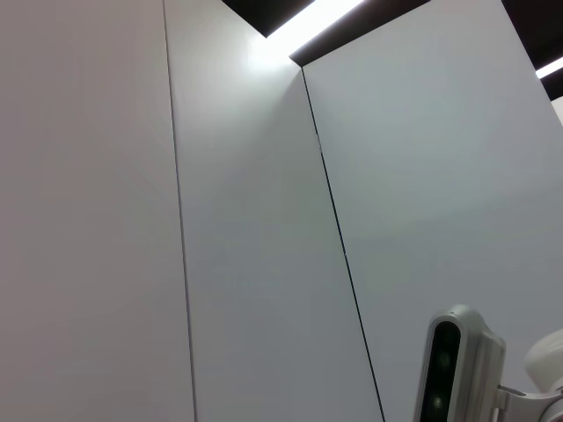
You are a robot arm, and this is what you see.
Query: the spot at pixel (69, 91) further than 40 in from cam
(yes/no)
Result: No.
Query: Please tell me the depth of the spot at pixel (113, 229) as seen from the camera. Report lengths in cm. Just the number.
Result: 51.6
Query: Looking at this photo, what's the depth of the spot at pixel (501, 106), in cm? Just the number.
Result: 91.3
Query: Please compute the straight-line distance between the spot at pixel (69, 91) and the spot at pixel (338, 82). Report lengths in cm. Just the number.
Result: 70.5
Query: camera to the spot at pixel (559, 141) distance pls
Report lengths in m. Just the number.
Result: 0.849
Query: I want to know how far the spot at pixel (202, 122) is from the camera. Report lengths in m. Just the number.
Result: 0.727
